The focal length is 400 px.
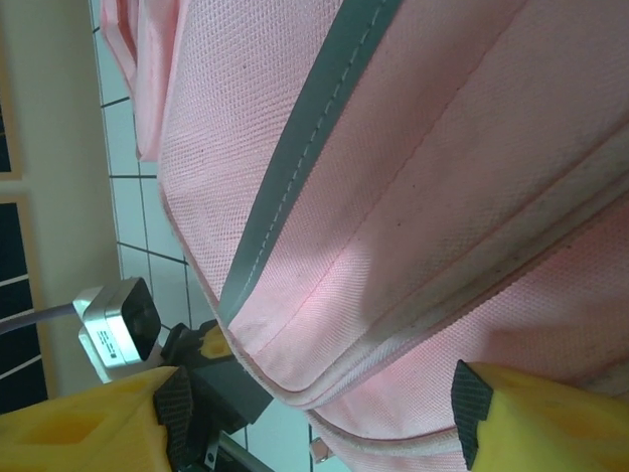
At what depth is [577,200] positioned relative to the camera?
6.7 cm

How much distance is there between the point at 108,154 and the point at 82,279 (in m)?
0.198

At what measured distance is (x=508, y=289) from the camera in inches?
3.40

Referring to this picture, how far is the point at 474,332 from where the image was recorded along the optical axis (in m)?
0.096

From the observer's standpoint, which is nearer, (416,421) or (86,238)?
(416,421)

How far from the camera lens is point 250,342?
0.520 ft

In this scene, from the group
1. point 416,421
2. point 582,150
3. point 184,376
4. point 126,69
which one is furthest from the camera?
point 126,69

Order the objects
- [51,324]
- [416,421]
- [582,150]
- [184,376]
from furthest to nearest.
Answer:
1. [51,324]
2. [416,421]
3. [184,376]
4. [582,150]

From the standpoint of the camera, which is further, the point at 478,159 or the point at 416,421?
the point at 416,421

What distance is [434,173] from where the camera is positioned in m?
0.088

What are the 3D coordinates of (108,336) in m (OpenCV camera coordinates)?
(-0.122, 0.060, 0.233)

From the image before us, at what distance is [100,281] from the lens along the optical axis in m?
0.625

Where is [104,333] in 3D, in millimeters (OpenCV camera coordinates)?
(-124, 58, 232)

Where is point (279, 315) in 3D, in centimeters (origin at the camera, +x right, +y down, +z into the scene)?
(-1.3, 2.8, 14.1)

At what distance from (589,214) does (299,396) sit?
11.0cm

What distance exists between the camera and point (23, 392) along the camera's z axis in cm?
57.8

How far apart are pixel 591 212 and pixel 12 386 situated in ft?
2.400

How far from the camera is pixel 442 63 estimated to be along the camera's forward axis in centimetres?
8.1

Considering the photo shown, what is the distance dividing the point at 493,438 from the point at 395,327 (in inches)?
1.29

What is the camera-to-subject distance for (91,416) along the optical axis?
0.228 feet

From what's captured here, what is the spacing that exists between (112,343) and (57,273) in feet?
1.448

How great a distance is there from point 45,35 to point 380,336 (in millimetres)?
669

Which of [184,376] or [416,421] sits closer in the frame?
[184,376]
